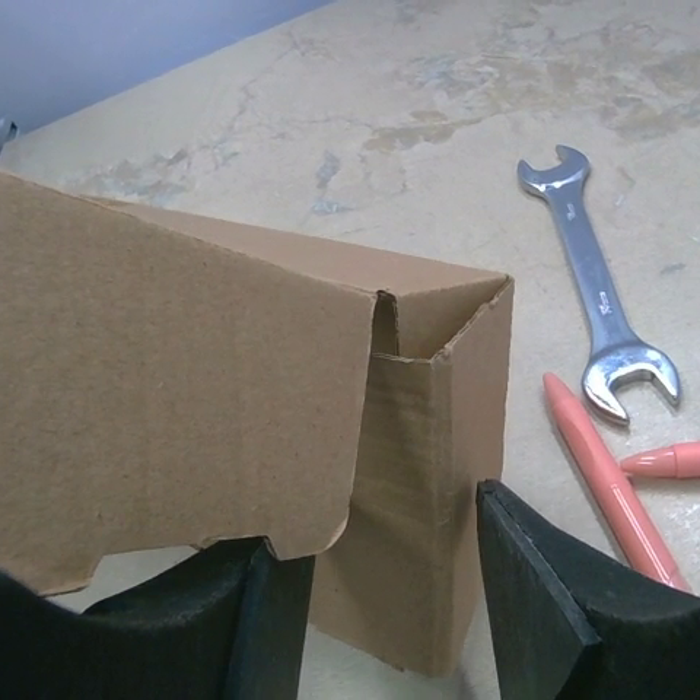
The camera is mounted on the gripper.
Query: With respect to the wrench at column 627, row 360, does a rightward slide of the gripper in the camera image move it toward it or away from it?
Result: toward it
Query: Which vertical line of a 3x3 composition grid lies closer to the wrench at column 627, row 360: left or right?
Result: right
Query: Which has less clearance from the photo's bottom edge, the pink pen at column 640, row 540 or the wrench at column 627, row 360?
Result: the pink pen
